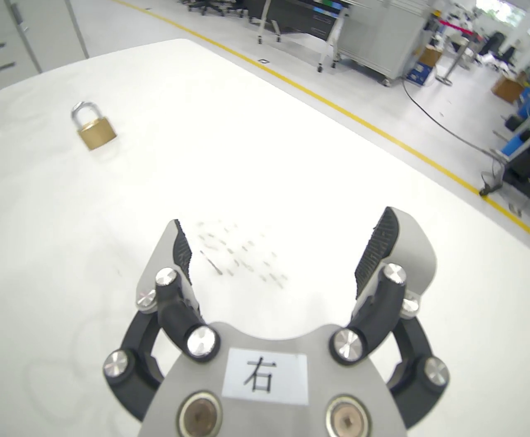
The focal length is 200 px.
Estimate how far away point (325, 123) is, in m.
0.40
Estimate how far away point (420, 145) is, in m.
1.85
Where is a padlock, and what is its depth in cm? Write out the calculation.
Location: (96, 132)
Edges: (78, 132), (103, 116)
Size in pixels = √((103 - 78)² + (132 - 116)²) = 30 px
True size ≈ 4.1 cm
Depth = focal length · true size / size in pixels = 200 · 4.1 / 30 = 27.3 cm
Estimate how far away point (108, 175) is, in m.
0.26
